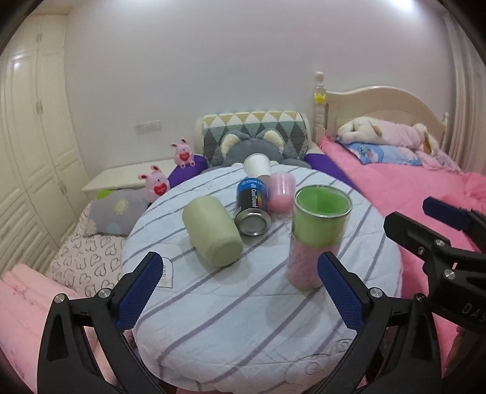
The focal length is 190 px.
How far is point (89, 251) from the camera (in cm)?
83.6
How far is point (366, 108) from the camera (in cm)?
103.6
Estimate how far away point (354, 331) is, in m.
0.156
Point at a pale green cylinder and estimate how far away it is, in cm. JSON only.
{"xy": [213, 233], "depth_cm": 25.9}
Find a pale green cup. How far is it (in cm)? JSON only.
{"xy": [321, 208], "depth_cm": 21.5}
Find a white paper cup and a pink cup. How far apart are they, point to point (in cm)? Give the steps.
White paper cup: pixel (257, 163), depth: about 45.4 cm
Pink cup: pixel (281, 182), depth: about 37.0 cm
Gap in the image plane: about 6.7 cm
Depth gap = 45.4 - 37.0 = 8.4 cm
Straight-line distance = sqrt(gap in the image plane^2 + depth gap^2) = sqrt(6.7^2 + 8.4^2) = 10.7 cm
